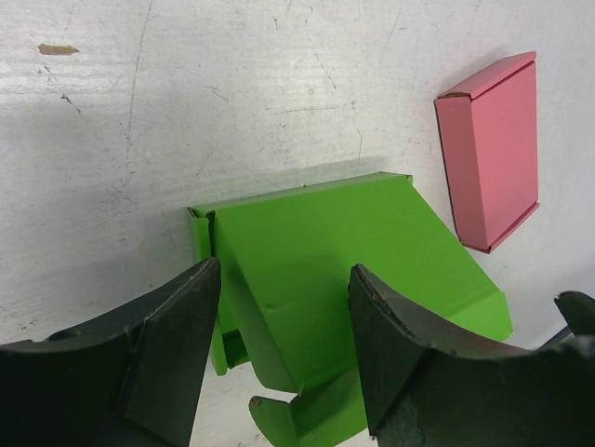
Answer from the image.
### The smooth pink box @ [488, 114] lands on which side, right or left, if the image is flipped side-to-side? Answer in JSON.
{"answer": "left"}

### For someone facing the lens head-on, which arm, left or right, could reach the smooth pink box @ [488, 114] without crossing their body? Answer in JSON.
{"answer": "left"}

